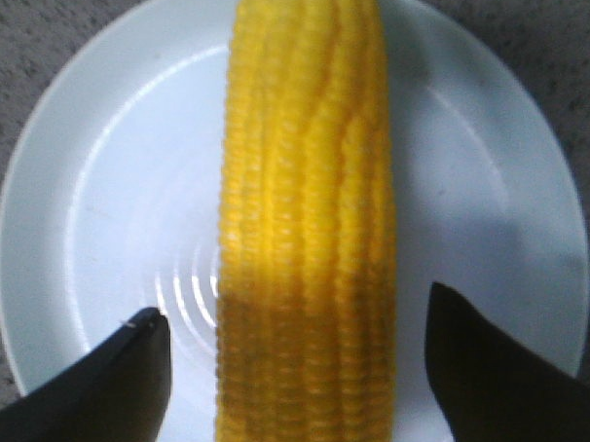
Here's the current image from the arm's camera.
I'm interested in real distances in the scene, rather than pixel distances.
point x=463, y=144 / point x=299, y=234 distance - 0.069 m.
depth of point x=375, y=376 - 0.114 m.
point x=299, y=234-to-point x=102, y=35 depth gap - 0.041 m.
